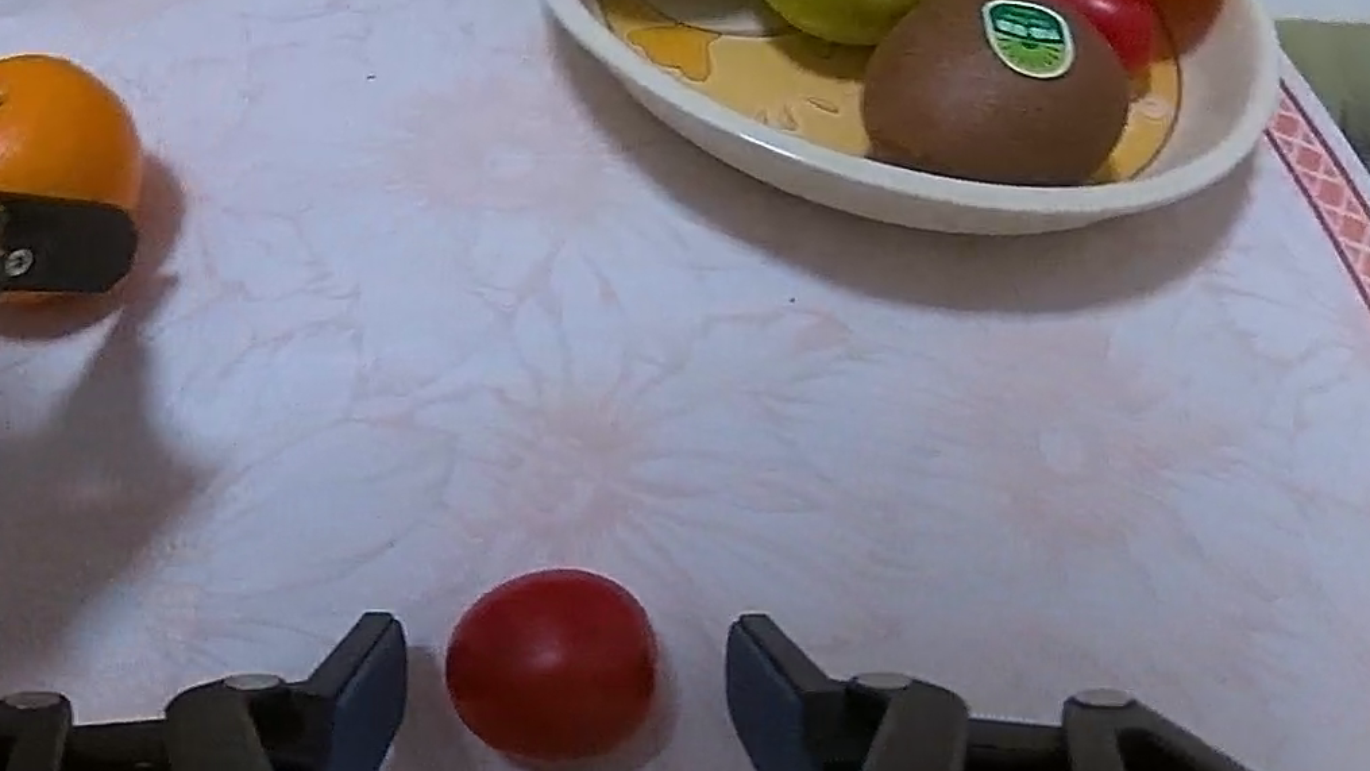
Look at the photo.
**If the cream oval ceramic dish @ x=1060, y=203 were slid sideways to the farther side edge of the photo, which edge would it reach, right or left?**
left

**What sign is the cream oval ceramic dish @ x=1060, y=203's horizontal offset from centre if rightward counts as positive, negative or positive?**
positive

